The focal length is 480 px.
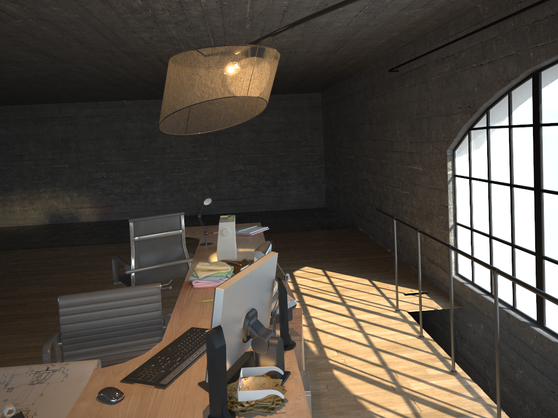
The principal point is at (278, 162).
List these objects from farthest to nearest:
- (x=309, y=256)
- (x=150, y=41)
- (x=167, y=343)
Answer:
(x=309, y=256) > (x=150, y=41) > (x=167, y=343)

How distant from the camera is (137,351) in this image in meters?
2.45

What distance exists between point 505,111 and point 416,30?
900 inches

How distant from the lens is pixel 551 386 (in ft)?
10.0

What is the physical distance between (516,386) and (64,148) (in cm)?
960

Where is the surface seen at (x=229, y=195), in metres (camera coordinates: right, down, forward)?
(-1.11, 0.73, 10.75)

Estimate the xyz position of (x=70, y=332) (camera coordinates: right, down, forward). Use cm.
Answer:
(-101, 82, 233)

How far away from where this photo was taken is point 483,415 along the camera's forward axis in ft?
8.65

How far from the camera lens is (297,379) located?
167 centimetres

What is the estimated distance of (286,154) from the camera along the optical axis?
1082 centimetres

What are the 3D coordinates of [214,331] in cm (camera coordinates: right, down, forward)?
(-19, 51, 144)

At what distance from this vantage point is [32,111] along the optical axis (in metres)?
10.3

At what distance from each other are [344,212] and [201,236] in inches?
204

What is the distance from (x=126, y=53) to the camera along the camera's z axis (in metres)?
4.96

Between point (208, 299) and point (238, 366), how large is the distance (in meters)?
0.81

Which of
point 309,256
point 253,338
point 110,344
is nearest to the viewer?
point 253,338

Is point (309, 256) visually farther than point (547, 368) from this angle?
Yes

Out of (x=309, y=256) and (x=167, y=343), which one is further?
(x=309, y=256)

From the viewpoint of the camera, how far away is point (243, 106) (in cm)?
191

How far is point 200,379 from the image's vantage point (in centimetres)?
170

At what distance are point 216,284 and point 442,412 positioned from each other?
145 cm

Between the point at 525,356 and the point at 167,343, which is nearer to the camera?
the point at 167,343

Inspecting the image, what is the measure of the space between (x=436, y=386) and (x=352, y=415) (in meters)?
0.61
